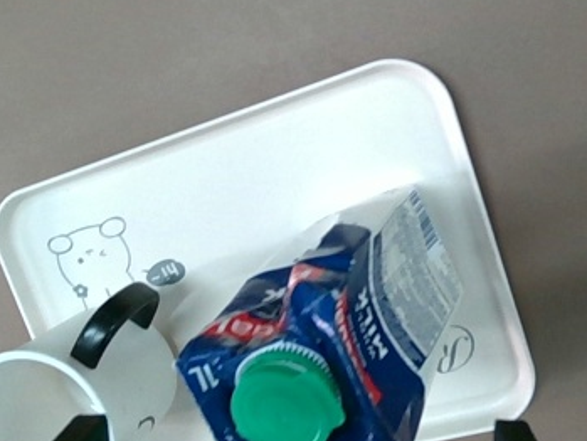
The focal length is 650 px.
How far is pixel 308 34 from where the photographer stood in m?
0.365

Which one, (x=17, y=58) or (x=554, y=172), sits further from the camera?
(x=17, y=58)

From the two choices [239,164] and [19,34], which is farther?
[19,34]

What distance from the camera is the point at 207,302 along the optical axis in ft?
1.375

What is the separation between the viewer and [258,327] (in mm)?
234

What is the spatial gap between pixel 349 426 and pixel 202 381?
0.049 metres

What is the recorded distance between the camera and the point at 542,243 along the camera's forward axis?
35.1 centimetres

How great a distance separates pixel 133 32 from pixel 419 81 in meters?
0.175

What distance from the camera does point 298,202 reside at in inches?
15.22

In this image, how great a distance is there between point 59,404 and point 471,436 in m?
0.256

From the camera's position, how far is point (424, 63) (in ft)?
1.148

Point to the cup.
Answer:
(63,403)

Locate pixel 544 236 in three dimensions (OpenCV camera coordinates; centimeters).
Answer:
(13.9, 0.9, 35.0)

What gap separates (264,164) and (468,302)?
0.143m

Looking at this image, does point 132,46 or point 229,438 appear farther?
point 132,46

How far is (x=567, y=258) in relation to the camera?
349mm

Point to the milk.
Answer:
(364, 317)

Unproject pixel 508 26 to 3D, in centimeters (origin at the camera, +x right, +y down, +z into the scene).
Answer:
(11.4, -10.3, 33.3)

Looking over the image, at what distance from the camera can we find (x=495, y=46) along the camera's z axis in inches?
13.26
